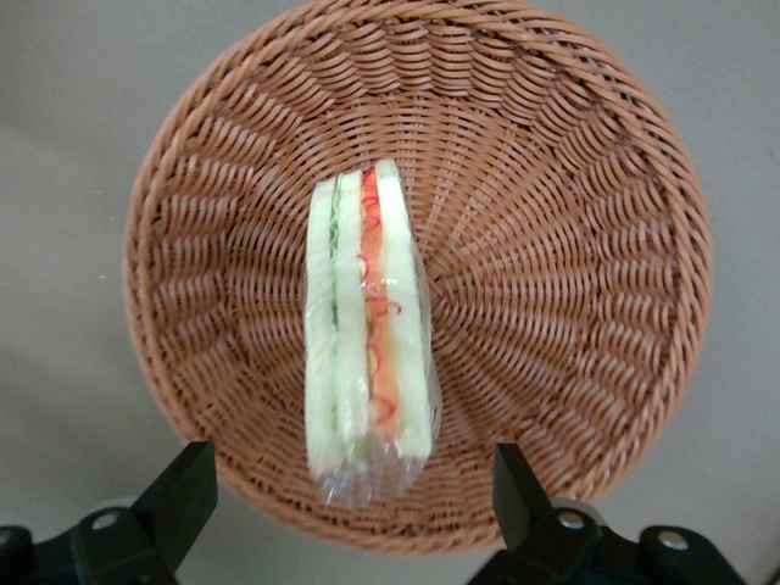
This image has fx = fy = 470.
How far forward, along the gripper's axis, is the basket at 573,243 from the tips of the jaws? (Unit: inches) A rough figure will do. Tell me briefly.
The basket at 573,243 is 4 in ahead.

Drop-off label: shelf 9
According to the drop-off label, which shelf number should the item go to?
The item should go to shelf 9.

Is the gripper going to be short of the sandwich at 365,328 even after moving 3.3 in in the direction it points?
No.

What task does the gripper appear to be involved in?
It seems to be picking up or placing a wrapped sandwich in a basket.

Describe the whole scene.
A sandwich in clear wrapping lies in a brown woven basket on a plain grey surface. Two black gripper fingers reach in from the bottom corners of the view.

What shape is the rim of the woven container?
The rim is round.

